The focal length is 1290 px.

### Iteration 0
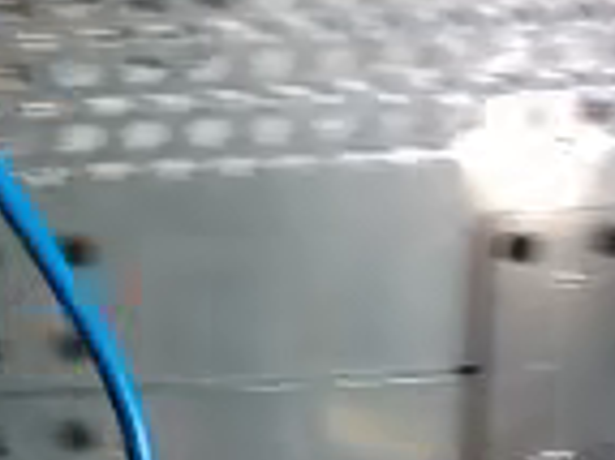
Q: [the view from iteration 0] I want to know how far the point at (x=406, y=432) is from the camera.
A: approx. 16.7 inches

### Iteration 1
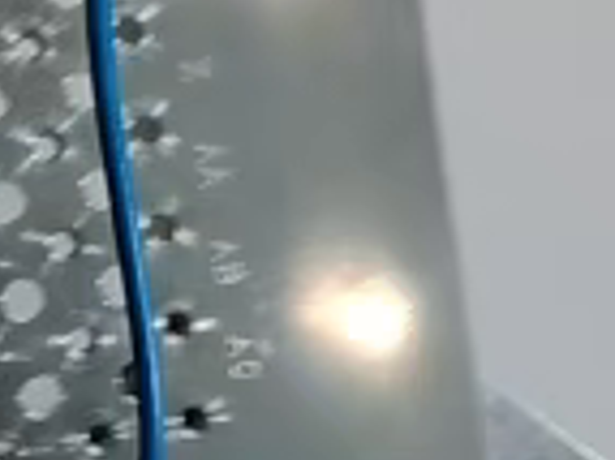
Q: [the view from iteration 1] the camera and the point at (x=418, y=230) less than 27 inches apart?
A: yep
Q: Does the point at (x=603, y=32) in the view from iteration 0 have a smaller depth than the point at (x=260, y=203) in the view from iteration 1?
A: nope
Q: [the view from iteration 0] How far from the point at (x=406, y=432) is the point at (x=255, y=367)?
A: approx. 2.1 inches
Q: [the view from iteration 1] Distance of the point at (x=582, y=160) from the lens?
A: approx. 12.2 inches
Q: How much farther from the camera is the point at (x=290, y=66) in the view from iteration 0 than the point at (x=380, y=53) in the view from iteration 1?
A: 5.1 inches
